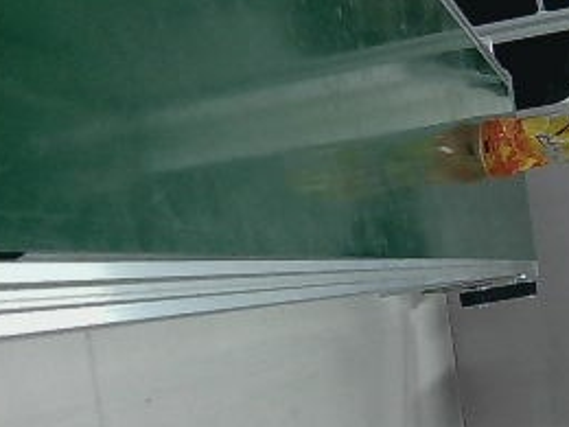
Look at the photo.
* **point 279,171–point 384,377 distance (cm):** 92
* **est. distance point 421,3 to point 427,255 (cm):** 25
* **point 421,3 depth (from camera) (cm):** 89
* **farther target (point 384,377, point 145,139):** point 384,377
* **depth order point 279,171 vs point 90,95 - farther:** point 279,171
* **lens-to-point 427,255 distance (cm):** 76
